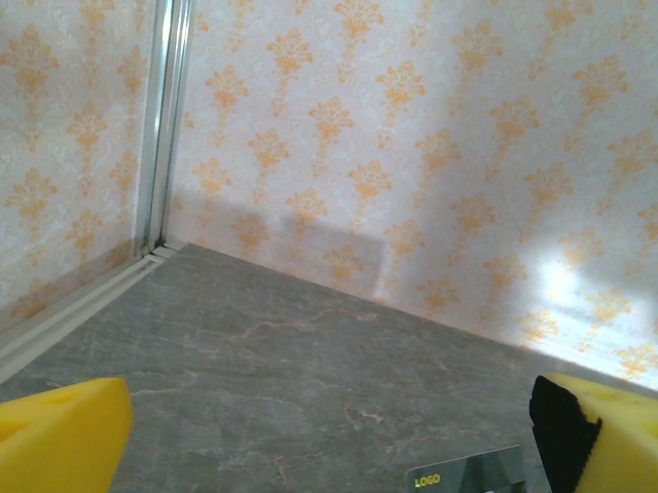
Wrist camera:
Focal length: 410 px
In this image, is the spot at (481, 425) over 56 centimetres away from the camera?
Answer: Nope.
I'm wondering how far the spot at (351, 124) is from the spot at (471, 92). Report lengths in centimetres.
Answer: Approximately 14.9 centimetres.
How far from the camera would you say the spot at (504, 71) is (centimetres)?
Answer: Approximately 46.6 centimetres.
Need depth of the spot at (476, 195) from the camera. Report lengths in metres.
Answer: Approximately 0.520 metres.
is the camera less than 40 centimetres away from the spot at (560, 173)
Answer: Nope.
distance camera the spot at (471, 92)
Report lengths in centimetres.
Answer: Approximately 48.1 centimetres.
